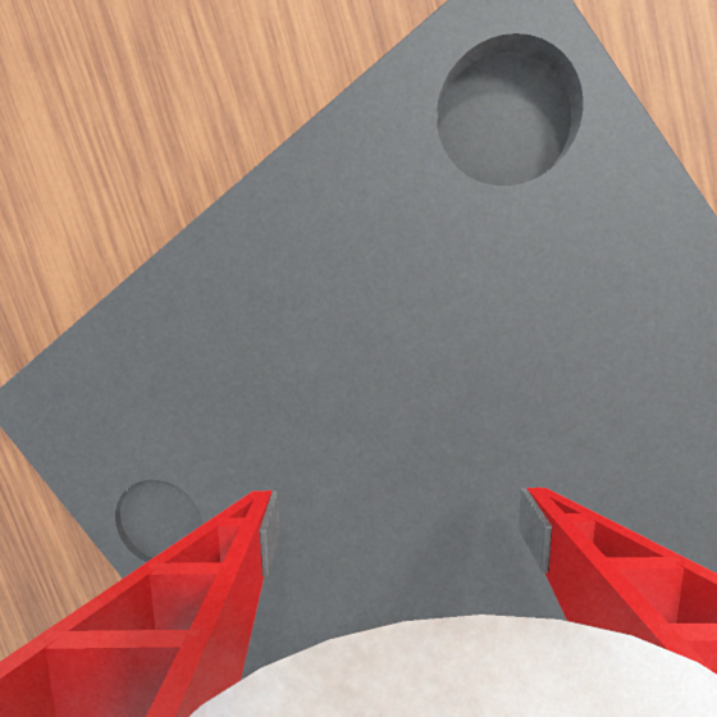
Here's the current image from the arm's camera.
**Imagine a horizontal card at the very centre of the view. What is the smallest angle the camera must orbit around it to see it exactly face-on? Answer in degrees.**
Around 14°.

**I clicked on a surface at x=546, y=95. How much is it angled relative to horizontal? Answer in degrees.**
Around 0°.

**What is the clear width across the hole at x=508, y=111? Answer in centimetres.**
Around 3.8 centimetres.

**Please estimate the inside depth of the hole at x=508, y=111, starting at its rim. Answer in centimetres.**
Around 1.4 centimetres.

